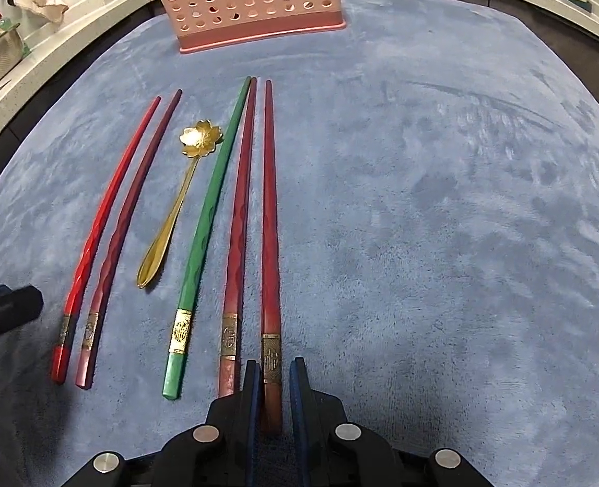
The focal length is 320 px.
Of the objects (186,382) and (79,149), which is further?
(79,149)

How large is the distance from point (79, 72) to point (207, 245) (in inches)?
22.39

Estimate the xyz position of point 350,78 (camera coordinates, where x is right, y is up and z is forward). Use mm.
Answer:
(42, 131, 231)

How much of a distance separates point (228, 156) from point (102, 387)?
15.1cm

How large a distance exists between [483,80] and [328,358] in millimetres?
264

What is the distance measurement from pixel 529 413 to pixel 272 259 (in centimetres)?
13.6

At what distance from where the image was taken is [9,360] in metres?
0.137

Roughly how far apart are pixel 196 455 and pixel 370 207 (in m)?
0.135

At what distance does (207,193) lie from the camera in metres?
0.177

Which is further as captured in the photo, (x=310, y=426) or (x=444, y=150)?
(x=444, y=150)

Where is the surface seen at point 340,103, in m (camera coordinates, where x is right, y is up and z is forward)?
(0.030, 0.099, 0.212)

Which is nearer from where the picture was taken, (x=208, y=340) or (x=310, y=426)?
(x=310, y=426)

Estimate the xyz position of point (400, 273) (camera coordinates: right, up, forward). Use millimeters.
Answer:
(45, -12, 139)

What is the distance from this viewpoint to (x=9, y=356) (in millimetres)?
138

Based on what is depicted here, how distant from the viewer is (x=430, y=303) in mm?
130

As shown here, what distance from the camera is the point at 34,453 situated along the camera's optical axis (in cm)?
10.5

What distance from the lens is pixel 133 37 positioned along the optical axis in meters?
0.415

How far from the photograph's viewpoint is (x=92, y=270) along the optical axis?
0.535 feet

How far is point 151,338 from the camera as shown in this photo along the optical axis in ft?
0.446

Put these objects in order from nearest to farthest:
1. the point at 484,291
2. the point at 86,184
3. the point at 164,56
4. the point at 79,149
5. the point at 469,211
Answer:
the point at 484,291, the point at 469,211, the point at 86,184, the point at 79,149, the point at 164,56

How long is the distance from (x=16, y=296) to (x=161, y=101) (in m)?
0.210

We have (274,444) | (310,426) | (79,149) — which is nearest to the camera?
(310,426)

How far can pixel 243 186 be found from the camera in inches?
6.93
